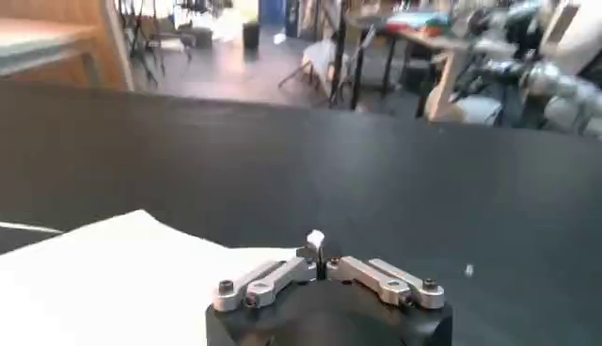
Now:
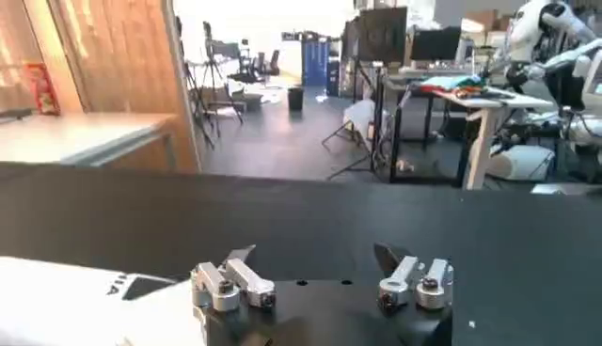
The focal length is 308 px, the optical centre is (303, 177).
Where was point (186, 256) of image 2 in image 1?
[81, 188]
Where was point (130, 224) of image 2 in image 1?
[1, 147]
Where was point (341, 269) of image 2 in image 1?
[298, 205]
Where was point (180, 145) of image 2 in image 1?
[105, 68]
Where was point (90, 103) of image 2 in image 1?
out of view
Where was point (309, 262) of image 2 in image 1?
[256, 197]
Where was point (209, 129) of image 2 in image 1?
[152, 64]
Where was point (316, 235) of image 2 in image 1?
[266, 165]
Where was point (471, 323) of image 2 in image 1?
[463, 271]
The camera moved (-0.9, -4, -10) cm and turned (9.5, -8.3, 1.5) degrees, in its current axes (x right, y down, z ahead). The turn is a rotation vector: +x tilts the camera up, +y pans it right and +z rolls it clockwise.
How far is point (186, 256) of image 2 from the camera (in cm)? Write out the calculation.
In image 1: (81, 188)
Lens distortion: small
Corrected for the turn = (81, 188) rotated by (-9.5, 8.3, -1.5) degrees = (140, 242)
Shift in x = 140 - 186 = -46 px
Pixels from centre = 140 - 303 = -163 px
Depth = (focal length * move right - pixels from centre * move ahead) / shift = (308 * (-0.9) - (-163) * (-10)) / (-46) = (-277.2 - 1630) / (-46) = -1907.2 / (-46) = 41.5 cm
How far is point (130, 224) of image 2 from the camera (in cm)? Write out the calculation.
In image 1: (1, 147)
Lens distortion: small
Corrected for the turn = (1, 147) rotated by (-9.5, 8.3, -1.5) degrees = (78, 205)
Shift in x = 78 - 130 = -52 px
Pixels from centre = 78 - 303 = -225 px
Depth = (focal length * move right - pixels from centre * move ahead) / shift = (308 * (-0.9) - (-225) * (-10)) / (-52) = (-277.2 - 2250) / (-52) = -2527.2 / (-52) = 48.6 cm
